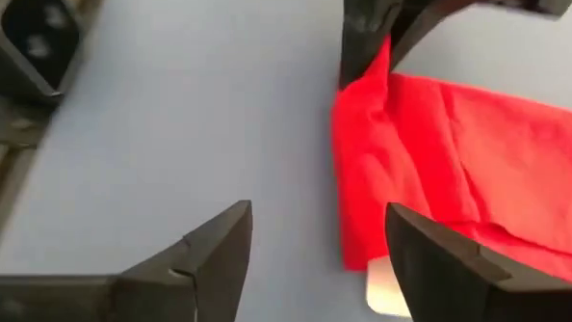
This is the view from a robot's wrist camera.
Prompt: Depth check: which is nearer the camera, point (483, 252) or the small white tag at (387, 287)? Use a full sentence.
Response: In the depth comparison of point (483, 252) and the small white tag at (387, 287), the closer one is point (483, 252).

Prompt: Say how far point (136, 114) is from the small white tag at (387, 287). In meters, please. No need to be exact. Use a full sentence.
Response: distance from point (136, 114) to the small white tag at (387, 287) is roughly 0.15 meters

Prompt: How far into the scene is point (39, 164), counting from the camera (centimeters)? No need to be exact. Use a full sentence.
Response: From the viewpoint of this photo, point (39, 164) is 14 centimeters away.

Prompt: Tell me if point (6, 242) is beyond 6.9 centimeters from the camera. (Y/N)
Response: Y.

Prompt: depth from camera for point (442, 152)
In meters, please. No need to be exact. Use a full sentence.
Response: Measured from the camera, point (442, 152) is 0.17 meters away.

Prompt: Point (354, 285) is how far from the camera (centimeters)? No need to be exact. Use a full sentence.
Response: From the viewpoint of this photo, point (354, 285) is 15 centimeters away.

